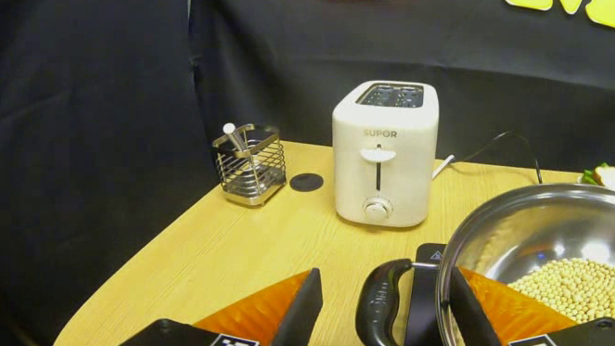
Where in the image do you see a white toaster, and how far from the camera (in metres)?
[385, 152], 0.285 metres

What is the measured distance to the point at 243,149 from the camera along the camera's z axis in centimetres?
34.1

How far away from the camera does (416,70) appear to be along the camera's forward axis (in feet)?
1.637

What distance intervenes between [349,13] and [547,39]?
1.323ft

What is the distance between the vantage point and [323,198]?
16.18 inches

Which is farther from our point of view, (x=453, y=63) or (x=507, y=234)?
(x=453, y=63)

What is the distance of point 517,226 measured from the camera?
0.183 meters

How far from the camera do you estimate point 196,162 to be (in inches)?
26.68

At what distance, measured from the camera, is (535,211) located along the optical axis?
0.181 meters

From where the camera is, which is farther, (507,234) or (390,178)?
(390,178)

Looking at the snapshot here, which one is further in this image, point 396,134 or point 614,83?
point 614,83

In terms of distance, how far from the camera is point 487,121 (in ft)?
1.620

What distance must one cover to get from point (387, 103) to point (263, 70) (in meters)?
0.371

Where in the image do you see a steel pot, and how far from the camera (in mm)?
(591, 228), 167 mm

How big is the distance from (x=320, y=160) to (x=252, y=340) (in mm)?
456

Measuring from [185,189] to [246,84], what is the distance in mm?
307

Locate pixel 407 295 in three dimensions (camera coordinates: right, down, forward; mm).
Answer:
(78, 122, 225)

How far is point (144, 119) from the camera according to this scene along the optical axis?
558 millimetres

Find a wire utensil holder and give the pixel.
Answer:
(250, 161)

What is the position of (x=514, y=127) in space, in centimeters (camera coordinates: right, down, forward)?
(40.6, -10.0, 47.8)
